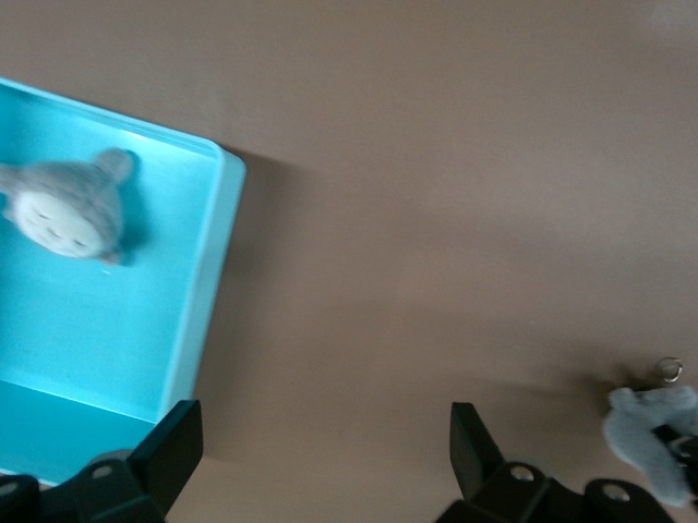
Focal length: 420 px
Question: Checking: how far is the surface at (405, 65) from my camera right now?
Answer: About 38.7 cm.

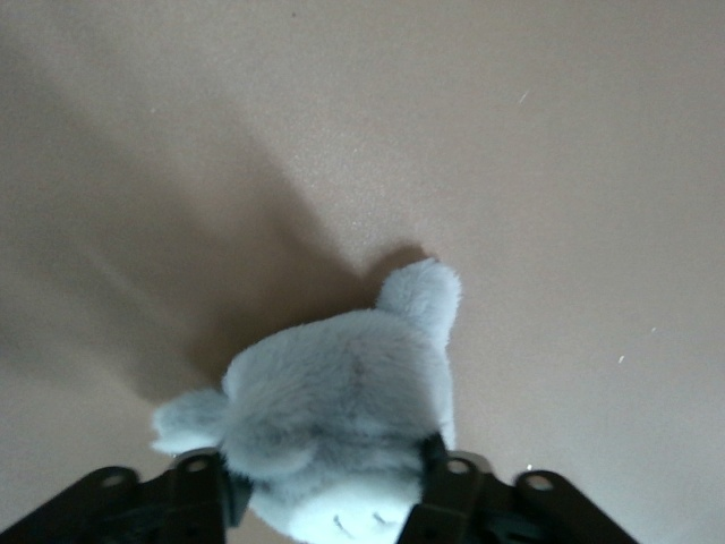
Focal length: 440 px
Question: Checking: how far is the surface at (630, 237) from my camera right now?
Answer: About 20.9 cm.

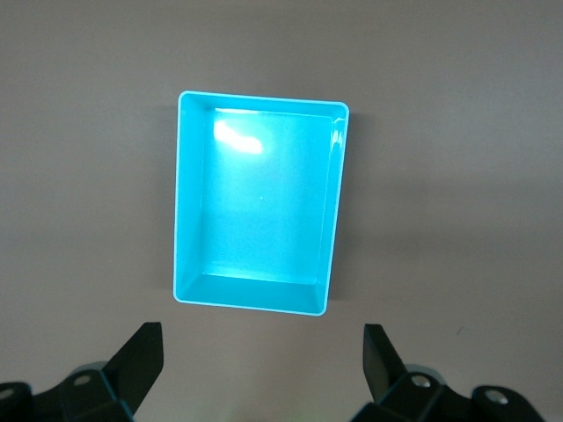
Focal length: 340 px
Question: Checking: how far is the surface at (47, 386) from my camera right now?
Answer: About 69.7 cm.

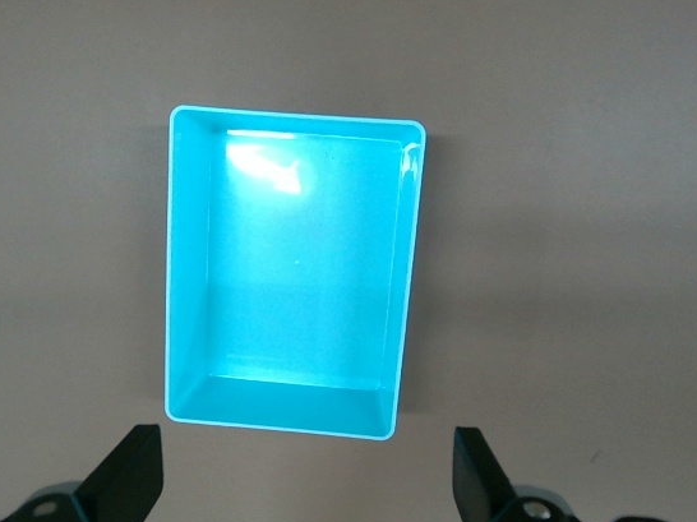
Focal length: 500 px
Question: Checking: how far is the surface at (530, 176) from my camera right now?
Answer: About 56.9 cm.

